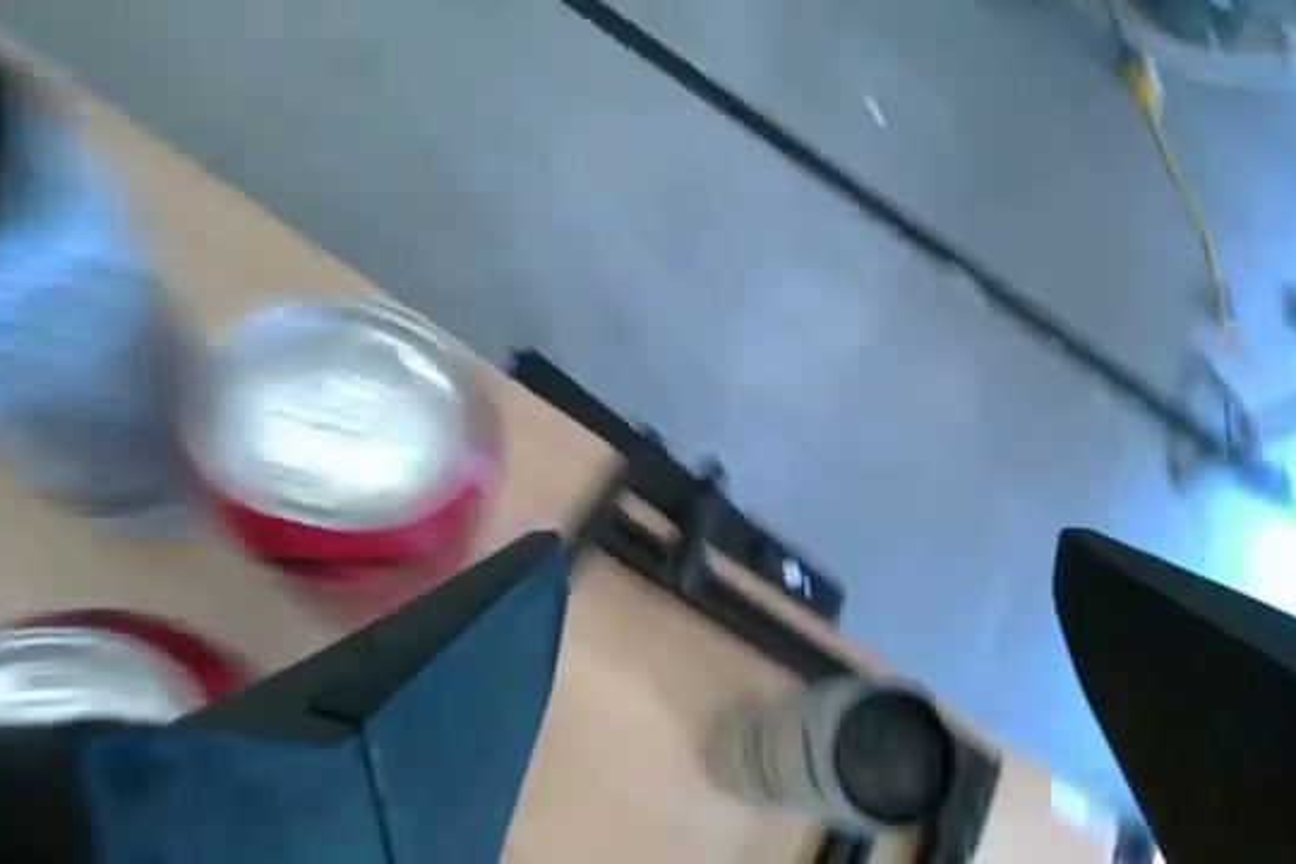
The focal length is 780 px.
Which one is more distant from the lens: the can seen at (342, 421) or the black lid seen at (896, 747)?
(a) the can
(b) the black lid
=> b
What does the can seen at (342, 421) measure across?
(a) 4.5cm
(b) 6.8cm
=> b
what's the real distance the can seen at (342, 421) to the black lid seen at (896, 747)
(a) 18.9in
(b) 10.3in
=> b
